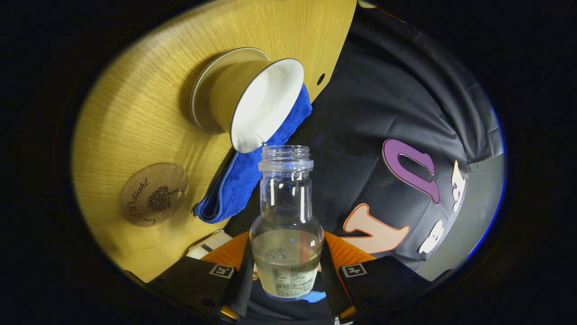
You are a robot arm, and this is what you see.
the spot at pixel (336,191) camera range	47.7 centimetres
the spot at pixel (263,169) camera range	9.0 centimetres
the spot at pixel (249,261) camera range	8.0 centimetres
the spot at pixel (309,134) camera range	51.7 centimetres
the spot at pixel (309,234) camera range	8.8 centimetres
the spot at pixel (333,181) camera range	48.3 centimetres
